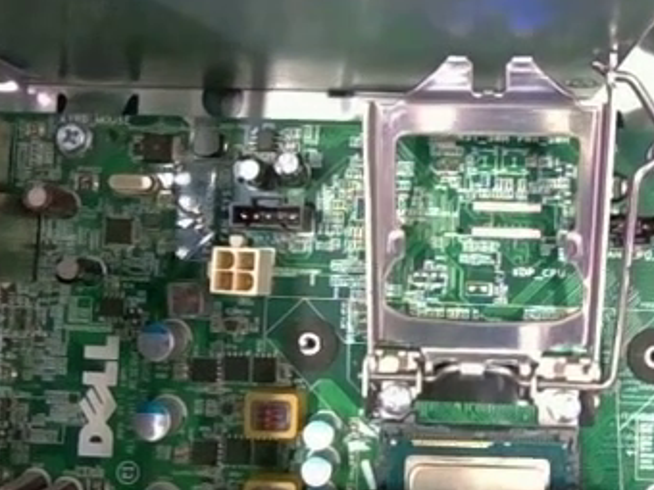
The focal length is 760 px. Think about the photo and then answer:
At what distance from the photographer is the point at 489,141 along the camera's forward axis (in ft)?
0.54

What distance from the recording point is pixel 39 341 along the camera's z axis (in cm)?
17.9

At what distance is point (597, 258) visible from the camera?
0.14 m

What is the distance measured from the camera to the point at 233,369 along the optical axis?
17.1 centimetres

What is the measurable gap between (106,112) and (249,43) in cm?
5.5

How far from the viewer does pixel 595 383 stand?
156mm

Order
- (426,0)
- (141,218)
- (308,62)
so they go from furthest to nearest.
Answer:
(141,218) > (308,62) > (426,0)

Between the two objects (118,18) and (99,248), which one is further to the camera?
(99,248)

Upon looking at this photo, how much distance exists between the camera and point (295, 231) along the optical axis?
0.17m

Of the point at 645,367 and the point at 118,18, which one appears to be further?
the point at 645,367

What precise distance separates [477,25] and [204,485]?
0.11m

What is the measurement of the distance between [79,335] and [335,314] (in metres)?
0.06

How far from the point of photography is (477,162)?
165 millimetres

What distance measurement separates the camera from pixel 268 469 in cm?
16.9

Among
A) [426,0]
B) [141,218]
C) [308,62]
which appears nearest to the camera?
[426,0]

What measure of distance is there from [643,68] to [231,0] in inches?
3.93

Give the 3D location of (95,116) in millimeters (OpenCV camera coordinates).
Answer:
(-52, -30, 180)

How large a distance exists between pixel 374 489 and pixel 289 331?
1.50 inches

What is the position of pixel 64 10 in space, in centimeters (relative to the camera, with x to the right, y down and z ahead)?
(-4.4, -4.0, 13.5)

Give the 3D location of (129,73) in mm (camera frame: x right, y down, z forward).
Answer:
(-43, -38, 175)

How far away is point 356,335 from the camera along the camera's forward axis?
168mm

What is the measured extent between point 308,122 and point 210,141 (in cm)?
2.2
